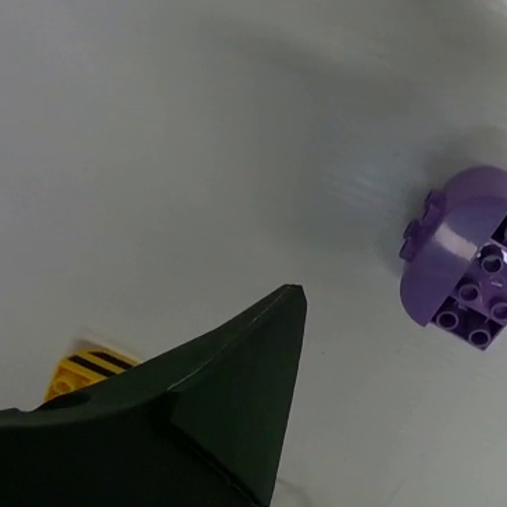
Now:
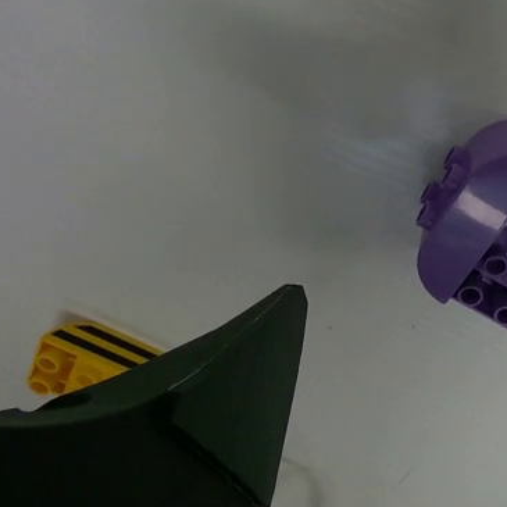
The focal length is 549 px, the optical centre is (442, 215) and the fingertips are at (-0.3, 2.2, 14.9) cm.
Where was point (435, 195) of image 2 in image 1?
[415, 231]
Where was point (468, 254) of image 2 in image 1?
[444, 282]
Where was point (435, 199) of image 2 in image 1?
[415, 235]
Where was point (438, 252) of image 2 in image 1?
[418, 280]
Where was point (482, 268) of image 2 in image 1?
[457, 295]
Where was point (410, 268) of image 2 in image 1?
[394, 296]
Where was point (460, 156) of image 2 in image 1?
[437, 197]
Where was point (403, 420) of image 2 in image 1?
[390, 440]
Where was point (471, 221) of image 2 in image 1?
[447, 253]
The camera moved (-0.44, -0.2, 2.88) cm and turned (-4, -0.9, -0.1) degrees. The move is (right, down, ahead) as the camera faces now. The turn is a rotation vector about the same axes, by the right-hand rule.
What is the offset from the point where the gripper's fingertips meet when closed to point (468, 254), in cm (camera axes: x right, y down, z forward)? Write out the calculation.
Match in image 1: (444, 282)
Lens distortion: small
Without the rotation = (444, 282) rotated by (4, 0.9, 0.1) degrees = (453, 243)
Parallax in x = 453 - 468 = -15 px
Pixels from centre = 453 - 442 = 11 px
Depth = (focal length · move right - pixels from centre · move ahead) / parallax = (549 · (-0.44) - 11 · 2.88) / (-15) = (-241.56 - 31.68) / (-15) = -273.24 / (-15) = 18.2 cm
Right of the camera = (x - centre x) · depth / focal length = (468 - 442) · 18.2 / 549 = 0.9 cm
Down from the camera = (y - centre y) · depth / focal length = (254 - 215) · 18.2 / 549 = 1.3 cm
From the fingertips = (right, down, depth) - fingertips = (0.9, 1.3, 18.2) - (-0.3, 2.2, 14.9) = (1.2, -0.9, 3.3) cm
Between the fingers? no
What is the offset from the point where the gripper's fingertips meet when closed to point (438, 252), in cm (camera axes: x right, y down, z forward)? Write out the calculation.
Match in image 1: (418, 280)
Lens distortion: small
Without the rotation = (418, 280) rotated by (4, 0.9, 0.1) degrees = (427, 241)
Parallax in x = 427 - 438 = -11 px
Pixels from centre = 427 - 442 = -15 px
Depth = (focal length · move right - pixels from centre · move ahead) / parallax = (549 · (-0.44) - (-15) · 2.88) / (-11) = (-241.56 - (-43.2)) / (-11) = -198.36 / (-11) = 18.0 cm
Right of the camera = (x - centre x) · depth / focal length = (438 - 442) · 18.0 / 549 = -0.1 cm
Down from the camera = (y - centre y) · depth / focal length = (252 - 215) · 18.0 / 549 = 1.2 cm
From the fingertips = (right, down, depth) - fingertips = (-0.1, 1.2, 18.0) - (-0.3, 2.2, 14.9) = (0.2, -1.0, 3.1) cm
Between the fingers? no
